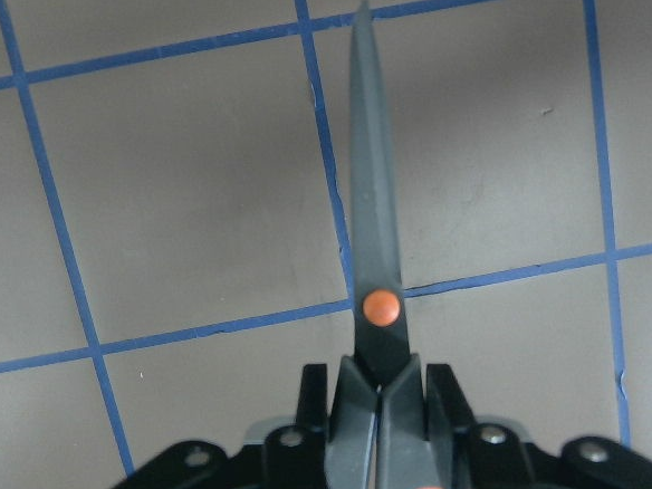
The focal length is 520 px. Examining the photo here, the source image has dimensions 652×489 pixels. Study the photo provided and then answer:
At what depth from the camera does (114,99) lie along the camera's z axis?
443 millimetres

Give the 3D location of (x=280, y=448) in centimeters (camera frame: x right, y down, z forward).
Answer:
(-1.0, 4.4, 11.2)

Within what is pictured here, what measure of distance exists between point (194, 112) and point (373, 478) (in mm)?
345

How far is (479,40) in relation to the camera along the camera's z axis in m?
0.441

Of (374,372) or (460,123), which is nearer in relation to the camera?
(374,372)

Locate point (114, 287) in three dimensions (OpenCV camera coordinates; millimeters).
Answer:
(-188, 38, 464)

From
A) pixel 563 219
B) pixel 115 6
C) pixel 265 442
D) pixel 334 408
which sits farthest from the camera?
pixel 563 219

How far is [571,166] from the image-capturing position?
1.493 ft

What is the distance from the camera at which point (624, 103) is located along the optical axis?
0.449 meters

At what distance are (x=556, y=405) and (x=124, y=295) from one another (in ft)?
1.353

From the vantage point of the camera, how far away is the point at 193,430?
1.581 feet

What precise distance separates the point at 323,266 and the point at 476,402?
7.62 inches

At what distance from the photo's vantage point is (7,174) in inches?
17.70

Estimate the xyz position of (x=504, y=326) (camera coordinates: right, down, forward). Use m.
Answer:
(0.164, 0.076, 0.472)

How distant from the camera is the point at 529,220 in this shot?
46.0cm

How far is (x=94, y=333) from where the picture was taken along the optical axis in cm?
47.0

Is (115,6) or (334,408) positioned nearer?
(334,408)

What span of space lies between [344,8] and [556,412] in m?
0.414

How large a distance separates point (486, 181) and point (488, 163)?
0.016 meters

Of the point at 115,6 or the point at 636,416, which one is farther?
the point at 636,416

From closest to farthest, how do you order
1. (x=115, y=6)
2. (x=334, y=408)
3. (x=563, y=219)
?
(x=334, y=408) < (x=115, y=6) < (x=563, y=219)

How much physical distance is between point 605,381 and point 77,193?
1.675 ft

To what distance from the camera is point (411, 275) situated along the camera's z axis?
0.465 metres
